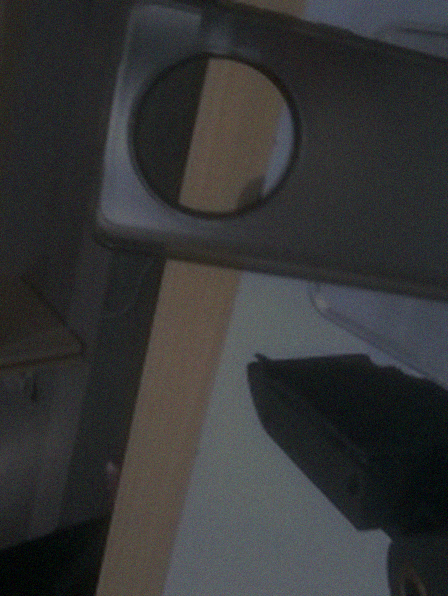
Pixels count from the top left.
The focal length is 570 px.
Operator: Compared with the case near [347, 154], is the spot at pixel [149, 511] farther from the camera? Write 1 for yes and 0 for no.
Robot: 1
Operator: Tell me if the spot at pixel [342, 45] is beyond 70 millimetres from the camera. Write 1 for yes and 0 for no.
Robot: 1
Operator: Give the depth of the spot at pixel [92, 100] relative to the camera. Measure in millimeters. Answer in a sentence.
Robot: The camera is 1749 millimetres from the spot at pixel [92, 100].
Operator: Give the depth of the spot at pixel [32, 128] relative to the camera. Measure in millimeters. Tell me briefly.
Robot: About 2090 millimetres from the camera.
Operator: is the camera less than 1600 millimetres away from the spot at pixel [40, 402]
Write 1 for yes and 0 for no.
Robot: 0
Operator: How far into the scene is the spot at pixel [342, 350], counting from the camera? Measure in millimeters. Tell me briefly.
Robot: Close to 287 millimetres.
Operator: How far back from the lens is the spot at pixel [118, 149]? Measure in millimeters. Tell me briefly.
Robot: Depth: 171 millimetres.
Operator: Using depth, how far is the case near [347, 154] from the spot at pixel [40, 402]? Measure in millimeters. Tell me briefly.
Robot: ~2111 millimetres
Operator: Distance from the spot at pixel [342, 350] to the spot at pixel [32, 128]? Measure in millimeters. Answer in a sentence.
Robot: I get 2076 millimetres.
